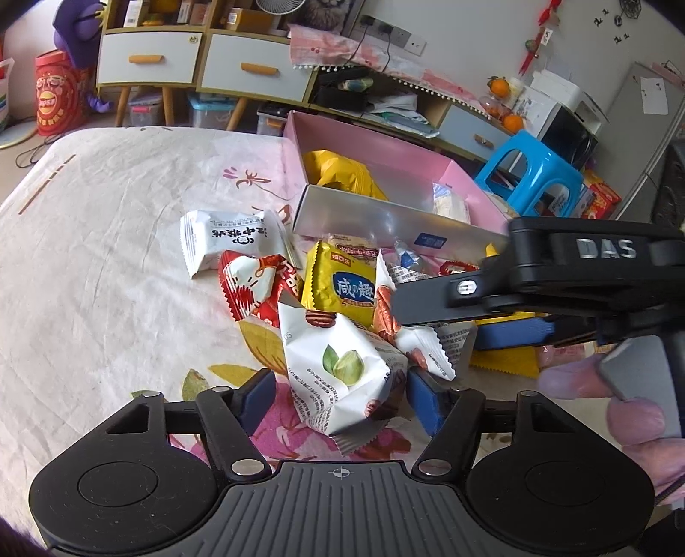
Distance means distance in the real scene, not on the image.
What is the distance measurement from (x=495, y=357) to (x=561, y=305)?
0.133 meters

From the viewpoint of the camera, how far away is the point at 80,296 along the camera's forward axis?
0.150m

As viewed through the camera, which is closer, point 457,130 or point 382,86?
point 382,86

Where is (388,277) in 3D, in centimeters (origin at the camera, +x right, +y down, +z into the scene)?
(2.3, -0.9, 15.9)

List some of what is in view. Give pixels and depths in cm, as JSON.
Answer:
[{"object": "table", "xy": [107, 257], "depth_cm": 17.5}, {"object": "white pistachio packet", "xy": [343, 377], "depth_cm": 12.2}]

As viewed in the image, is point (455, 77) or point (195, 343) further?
point (455, 77)

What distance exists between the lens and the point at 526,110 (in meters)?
1.163

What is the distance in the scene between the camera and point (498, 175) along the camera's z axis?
4.482 ft

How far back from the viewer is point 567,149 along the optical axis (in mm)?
1204

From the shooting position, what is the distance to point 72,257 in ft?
0.534

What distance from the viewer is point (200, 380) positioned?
15.1cm

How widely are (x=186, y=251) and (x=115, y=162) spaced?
16.6cm

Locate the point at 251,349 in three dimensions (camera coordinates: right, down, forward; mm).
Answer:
(-51, 30, 173)

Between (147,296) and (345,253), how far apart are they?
0.425 ft

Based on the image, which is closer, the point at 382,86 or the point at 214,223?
the point at 214,223

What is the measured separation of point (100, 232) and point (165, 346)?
0.380 ft

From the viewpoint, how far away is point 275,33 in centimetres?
77.7

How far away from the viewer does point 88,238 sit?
17.8 centimetres
